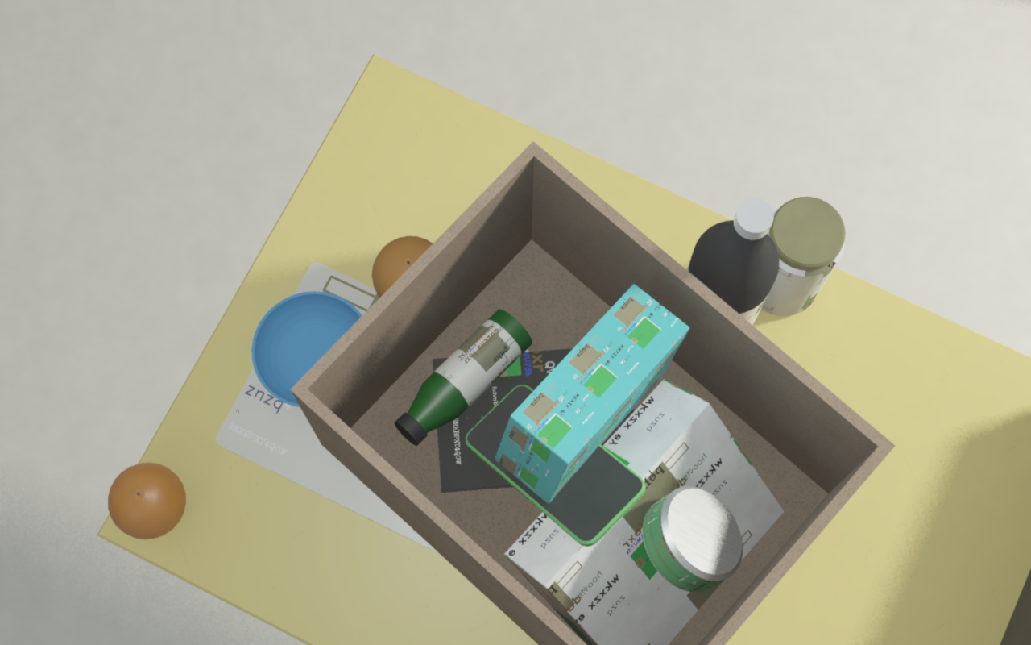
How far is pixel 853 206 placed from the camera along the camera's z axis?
2.268m

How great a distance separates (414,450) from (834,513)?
16.81 inches

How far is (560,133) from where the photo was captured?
7.548 feet

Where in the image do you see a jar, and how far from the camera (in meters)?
[803,252], 1.414 meters

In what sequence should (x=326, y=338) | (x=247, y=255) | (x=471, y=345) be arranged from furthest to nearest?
(x=247, y=255)
(x=326, y=338)
(x=471, y=345)

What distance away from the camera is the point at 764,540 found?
1489 mm

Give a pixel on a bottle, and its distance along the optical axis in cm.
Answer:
[465,376], 143.1 cm

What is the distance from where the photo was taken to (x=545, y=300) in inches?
61.23

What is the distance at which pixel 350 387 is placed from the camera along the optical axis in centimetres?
141.4

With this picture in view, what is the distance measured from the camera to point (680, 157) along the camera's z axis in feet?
7.513

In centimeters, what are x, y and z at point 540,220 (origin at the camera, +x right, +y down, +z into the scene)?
(2.3, -9.7, 150.1)

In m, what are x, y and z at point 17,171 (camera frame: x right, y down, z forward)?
(-0.721, -0.219, 2.284)

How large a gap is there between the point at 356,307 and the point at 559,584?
385 millimetres

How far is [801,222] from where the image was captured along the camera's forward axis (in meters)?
1.422

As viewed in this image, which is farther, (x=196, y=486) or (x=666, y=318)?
(x=196, y=486)

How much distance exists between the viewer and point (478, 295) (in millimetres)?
1557

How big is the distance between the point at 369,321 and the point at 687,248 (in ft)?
1.295

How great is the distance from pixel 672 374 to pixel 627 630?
0.890 ft

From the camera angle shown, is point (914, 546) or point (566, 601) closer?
point (566, 601)
